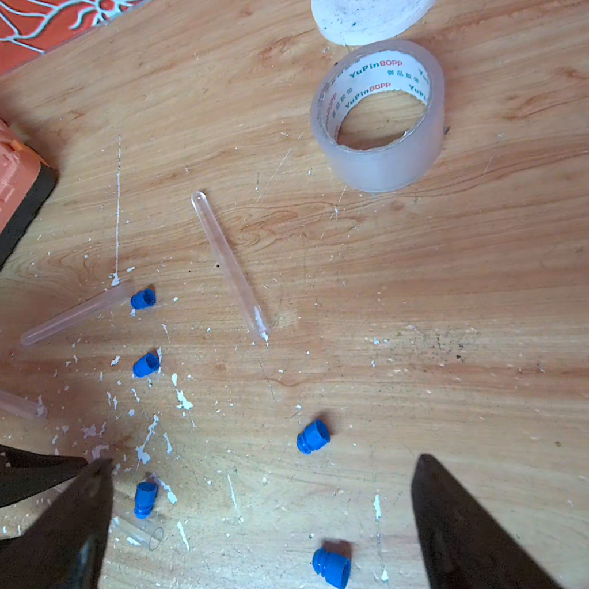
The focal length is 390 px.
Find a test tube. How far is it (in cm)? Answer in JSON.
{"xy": [239, 286], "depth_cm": 33.1}
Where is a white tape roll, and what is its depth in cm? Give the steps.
Pixel: (393, 65)
Edges: (310, 116), (444, 116)
Apparent span = 444 - 310 = 134 px
Actual span ~ 9.3 cm
Distance = focal length * actual span / apparent span = 390 * 9.3 / 134 = 27.1 cm
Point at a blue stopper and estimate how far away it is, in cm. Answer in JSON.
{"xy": [312, 437], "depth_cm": 26.2}
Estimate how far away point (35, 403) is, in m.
0.395
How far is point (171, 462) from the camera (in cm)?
31.4
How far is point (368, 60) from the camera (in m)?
0.296
